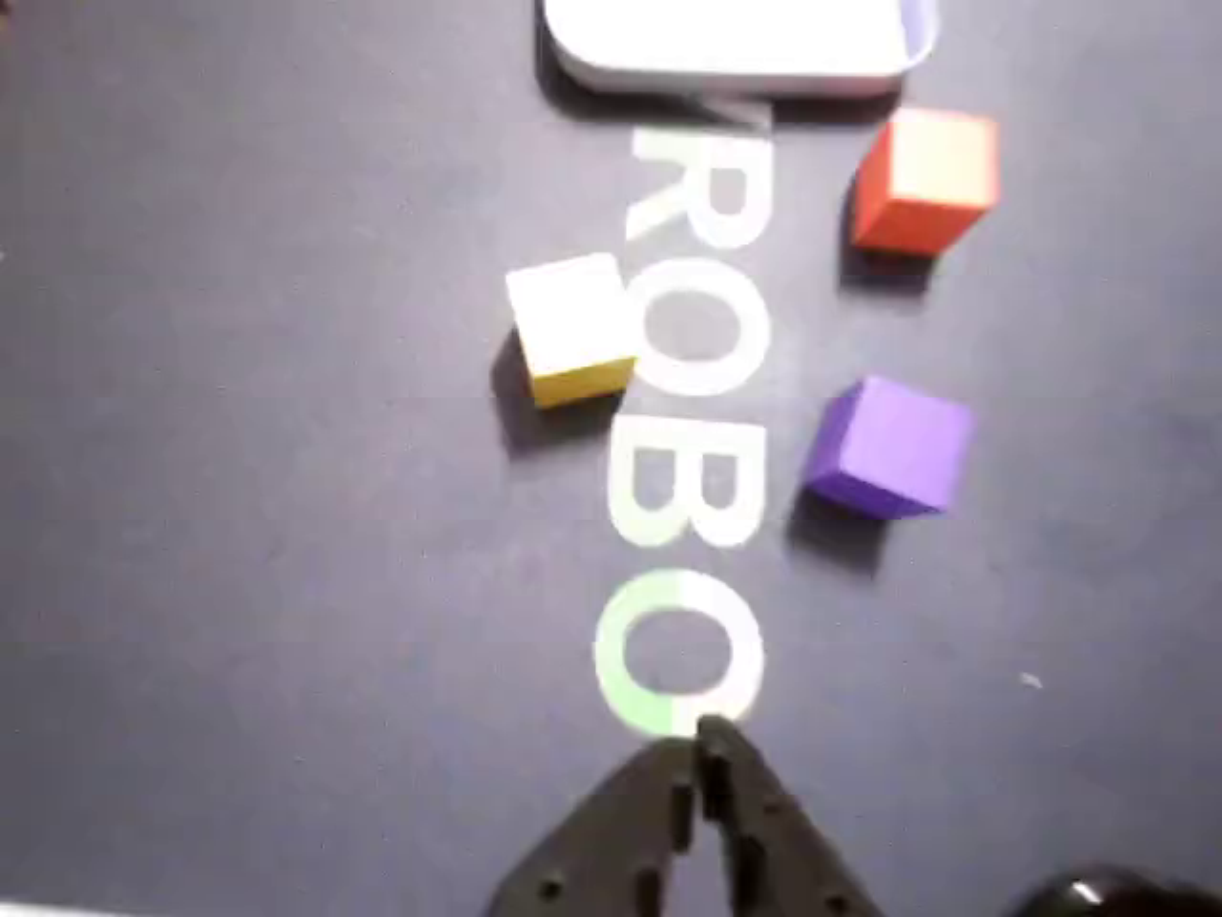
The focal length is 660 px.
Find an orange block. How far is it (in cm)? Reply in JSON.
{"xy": [925, 178], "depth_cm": 17.1}
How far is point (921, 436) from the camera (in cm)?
15.9
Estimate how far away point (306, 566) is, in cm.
16.1
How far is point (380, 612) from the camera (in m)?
0.161
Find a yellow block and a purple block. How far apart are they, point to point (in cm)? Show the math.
Yellow block: pixel (568, 329), depth ≈ 15.2 cm
Purple block: pixel (890, 446), depth ≈ 15.8 cm
Offset across the image ≈ 8.1 cm
Depth offset = 15.8 - 15.2 = 0.6 cm
Straight-line distance = sqrt(offset across the image^2 + depth offset^2) = sqrt(8.1^2 + 0.6^2) = 8.1 cm
